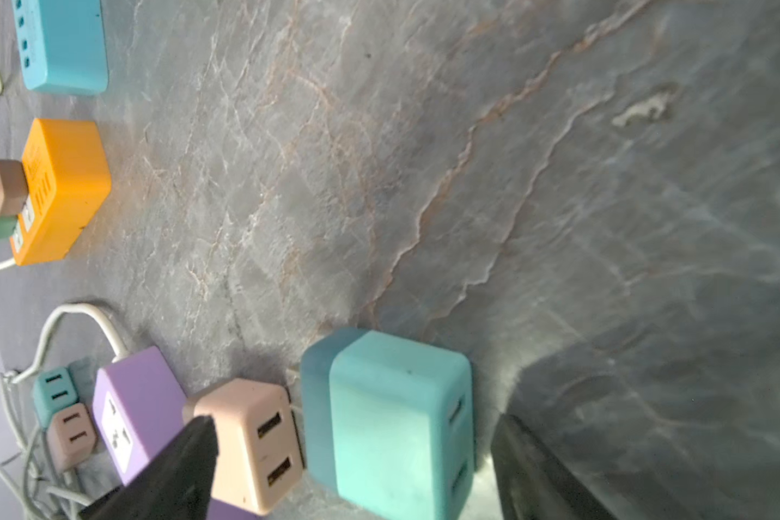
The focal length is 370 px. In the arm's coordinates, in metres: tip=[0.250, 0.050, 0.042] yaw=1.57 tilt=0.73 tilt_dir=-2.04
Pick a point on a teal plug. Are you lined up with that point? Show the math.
Teal plug: at (390, 433)
Spot straight below the gripper: (357, 428)
Error right in the image ≈ 0.009 m
Error up in the image ≈ 0.002 m
Image right, in the arm's axes = (cos(yaw), sin(yaw)) = (cos(1.57), sin(1.57)) = (0.001, 1.000)
Image up, in the arm's axes = (-sin(yaw), cos(yaw)) = (-1.000, 0.001)
Move = error right × image right + error up × image up = 0.009 × (0.001, 1.000) + 0.002 × (-1.000, 0.001) = (-0.002, 0.009) m
New position = tip + move = (0.250, 0.050) + (-0.002, 0.009) = (0.248, 0.059) m
Length of the move = √((-0.002)² + 0.009²) = 0.009 m
Lined up (within 0.02 m)? 0.009 < 0.02, so yes
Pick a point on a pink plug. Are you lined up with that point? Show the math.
Pink plug: at (248, 439)
Spot straight below the gripper: (357, 428)
Error right in the image ≈ -0.054 m
Error up in the image ≈ -0.030 m
Image right, in the arm's axes = (cos(yaw), sin(yaw)) = (cos(1.57), sin(1.57)) = (0.001, 1.000)
Image up, in the arm's axes = (-sin(yaw), cos(yaw)) = (-1.000, 0.001)
Move = error right × image right + error up × image up = -0.054 × (0.001, 1.000) + (-0.030) × (-1.000, 0.001) = (0.030, -0.054) m
New position = tip + move = (0.250, 0.050) + (0.030, -0.054) = (0.280, -0.004) m
Length of the move = √(0.030² + (-0.054)²) = 0.062 m
Lined up (within 0.02 m)? 0.062 ≥ 0.02, so no
